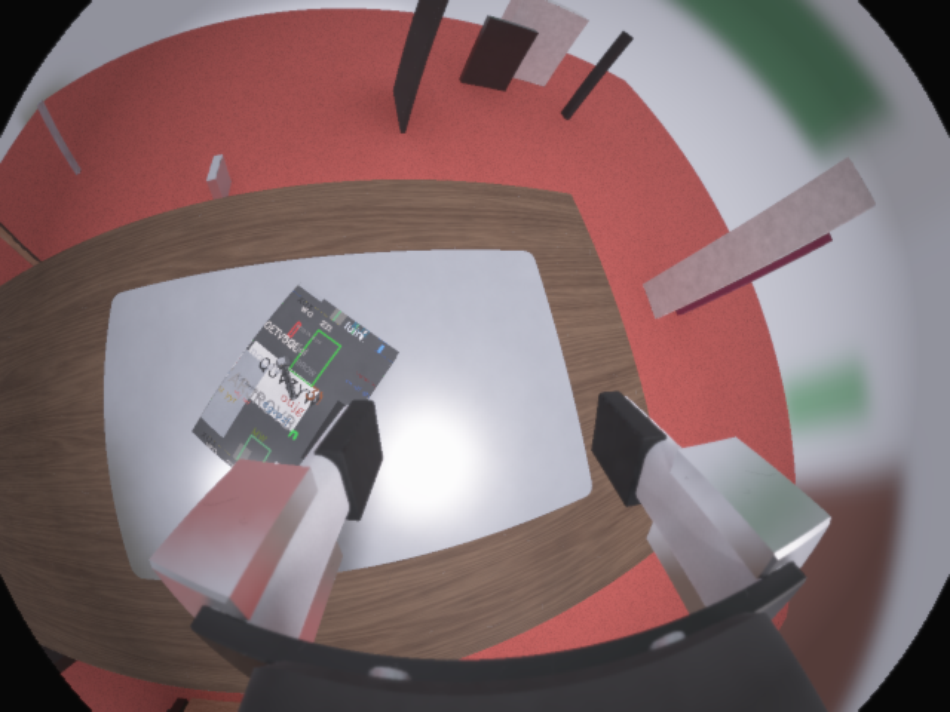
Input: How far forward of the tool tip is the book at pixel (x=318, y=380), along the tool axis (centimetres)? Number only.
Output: 17.5
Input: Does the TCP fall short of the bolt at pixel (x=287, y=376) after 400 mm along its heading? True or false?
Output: false
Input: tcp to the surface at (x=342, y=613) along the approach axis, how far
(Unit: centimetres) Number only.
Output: 6.3
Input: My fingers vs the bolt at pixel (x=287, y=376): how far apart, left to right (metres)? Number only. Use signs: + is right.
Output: -0.179
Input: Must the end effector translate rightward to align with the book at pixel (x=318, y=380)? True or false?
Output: false
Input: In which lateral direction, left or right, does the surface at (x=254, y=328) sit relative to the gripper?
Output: left
